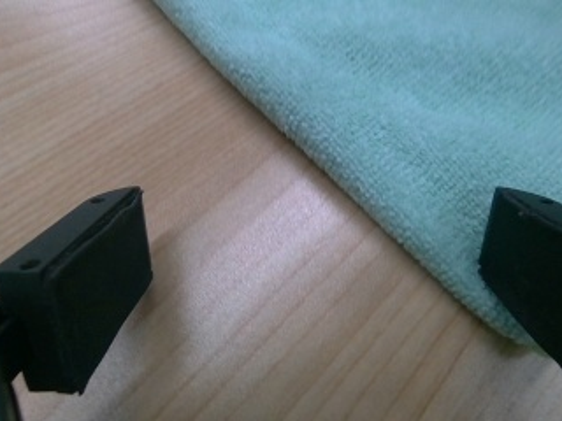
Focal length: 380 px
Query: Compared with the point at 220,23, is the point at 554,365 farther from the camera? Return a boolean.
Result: False
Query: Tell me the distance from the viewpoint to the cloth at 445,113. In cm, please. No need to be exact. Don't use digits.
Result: Eleven centimetres.
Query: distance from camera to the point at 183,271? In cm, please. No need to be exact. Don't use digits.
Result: Ten centimetres.
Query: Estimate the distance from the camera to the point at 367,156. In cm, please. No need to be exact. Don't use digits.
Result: Ten centimetres.
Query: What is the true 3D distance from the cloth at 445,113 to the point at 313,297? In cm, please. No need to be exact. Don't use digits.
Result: Seven centimetres.
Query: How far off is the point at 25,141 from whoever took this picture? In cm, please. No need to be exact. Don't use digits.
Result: Twelve centimetres.
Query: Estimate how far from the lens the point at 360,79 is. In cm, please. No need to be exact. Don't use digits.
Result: Eleven centimetres.
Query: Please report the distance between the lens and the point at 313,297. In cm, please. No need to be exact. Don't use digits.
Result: Ten centimetres.
